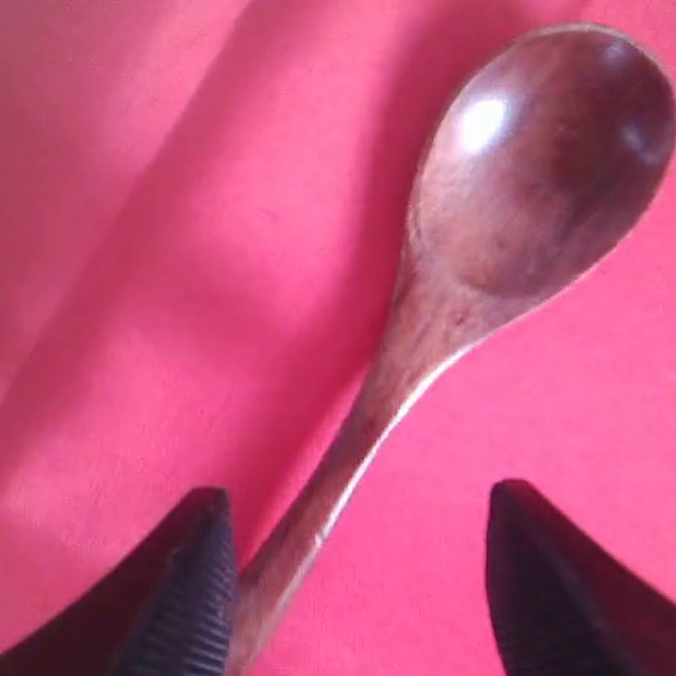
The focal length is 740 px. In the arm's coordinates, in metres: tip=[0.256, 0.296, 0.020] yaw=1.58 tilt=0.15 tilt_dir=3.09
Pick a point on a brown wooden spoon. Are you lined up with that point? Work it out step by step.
Brown wooden spoon: pixel (533, 167)
Spot straight below the gripper: (354, 491)
Gap right in the picture ~ 0.032 m
Gap up in the picture ~ 0.060 m
Picture right, in the arm's axes = (cos(yaw), sin(yaw)) = (cos(1.58), sin(1.58)) = (-0.009, 1.000)
Picture up, in the arm's axes = (-sin(yaw), cos(yaw)) = (-1.000, -0.009)
Move = gap right * picture right + gap up * picture up = 0.032 * (-0.009, 1.000) + 0.060 * (-1.000, -0.009) = (-0.060, 0.031) m
Target = tip + move = (0.256, 0.296) + (-0.060, 0.031) = (0.196, 0.327) m
Distance to move = sqrt((-0.060)**2 + 0.031**2) = 0.068 m
Lined up (within 0.02 m)? 0.068 >= 0.02, so no
